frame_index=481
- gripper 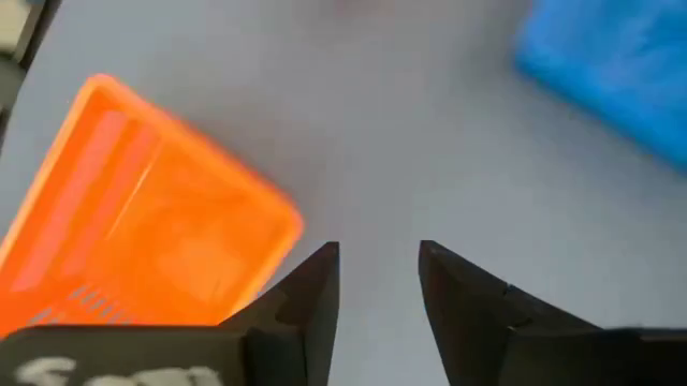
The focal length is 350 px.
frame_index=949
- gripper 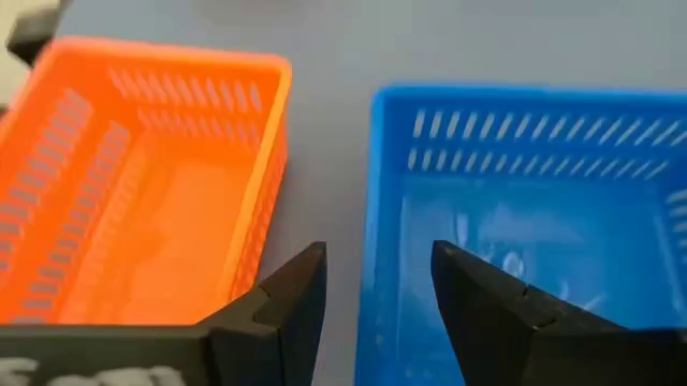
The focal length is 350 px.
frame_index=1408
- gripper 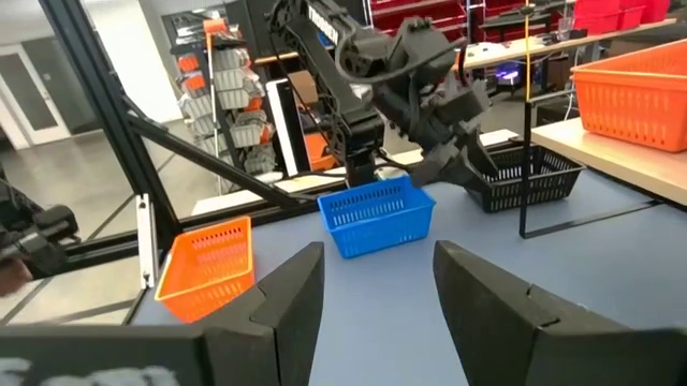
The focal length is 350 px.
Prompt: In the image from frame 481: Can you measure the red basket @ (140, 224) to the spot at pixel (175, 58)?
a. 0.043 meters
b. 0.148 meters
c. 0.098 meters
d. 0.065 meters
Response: c

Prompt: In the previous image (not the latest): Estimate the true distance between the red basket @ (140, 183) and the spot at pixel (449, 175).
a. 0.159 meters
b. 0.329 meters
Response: a

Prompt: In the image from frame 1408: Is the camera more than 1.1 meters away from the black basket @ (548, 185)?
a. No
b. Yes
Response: a

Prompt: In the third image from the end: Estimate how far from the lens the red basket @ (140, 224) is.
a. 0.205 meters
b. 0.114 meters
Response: a

